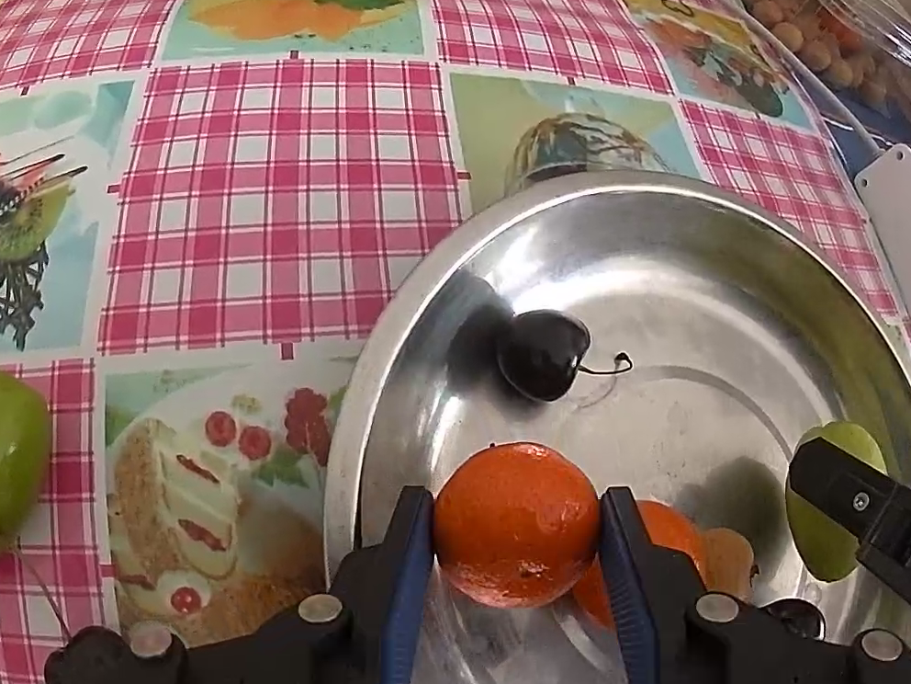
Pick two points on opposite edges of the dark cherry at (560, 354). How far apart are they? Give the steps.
True size ≈ 2.3 cm
Endpoints: (542, 310), (572, 383)
Apparent size = √((572 − 542)² + (383 − 310)²) = 79 px
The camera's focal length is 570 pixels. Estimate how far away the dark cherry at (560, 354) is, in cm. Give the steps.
Depth = focal length × true size / apparent size = 570 × 2.3 / 79 = 16.6 cm
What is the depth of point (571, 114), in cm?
22.8
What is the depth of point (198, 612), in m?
0.121
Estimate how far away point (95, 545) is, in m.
0.117
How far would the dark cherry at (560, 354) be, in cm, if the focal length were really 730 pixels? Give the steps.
Depth = focal length × true size / apparent size = 730 × 2.3 / 79 = 21.3 cm
